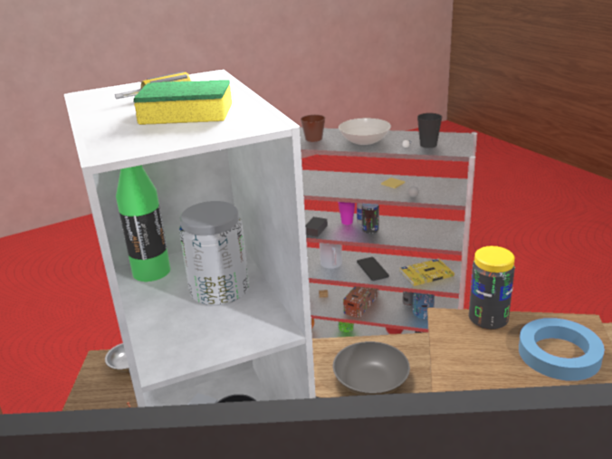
Q1. Depth of the jar at pixel (492, 287) from the viewer? Tell me briefly.
A1. The jar at pixel (492, 287) sits 37.3 inches from the camera.

Q2. How far into the scene is the bowl at pixel (371, 368), counting from the camera? Answer in a sentence.
A2. The bowl at pixel (371, 368) has a depth from the camera of 46.9 inches.

Q3. What's the range from the camera to the sponge at pixel (183, 101)? Answer in a sentence.
A3. The image puts the sponge at pixel (183, 101) at a depth of 27.6 inches.

Q4. Checking: how far is the spot at pixel (104, 197) from my camera right now? Answer in a sentence.
A4. The spot at pixel (104, 197) has a depth from the camera of 37.1 inches.

Q5. Straight-line distance, the jar at pixel (492, 287) to the sponge at pixel (183, 101)? Answer in a sentence.
A5. distance from the jar at pixel (492, 287) to the sponge at pixel (183, 101) is roughly 21.4 inches

